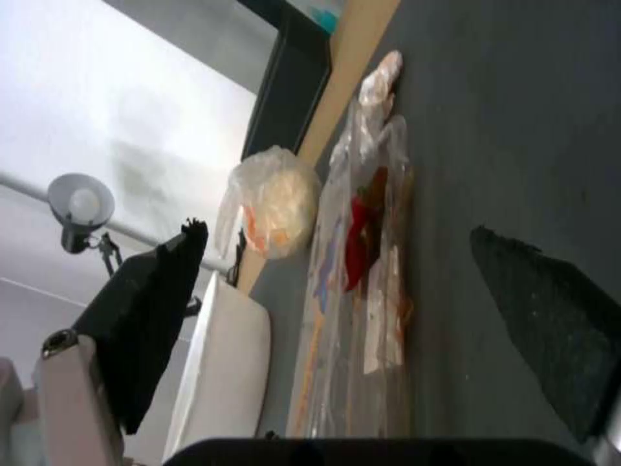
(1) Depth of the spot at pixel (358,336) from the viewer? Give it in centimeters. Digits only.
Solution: 22.5
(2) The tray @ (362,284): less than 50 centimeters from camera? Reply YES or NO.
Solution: YES
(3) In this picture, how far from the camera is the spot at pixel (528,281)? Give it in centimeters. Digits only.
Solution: 9.2
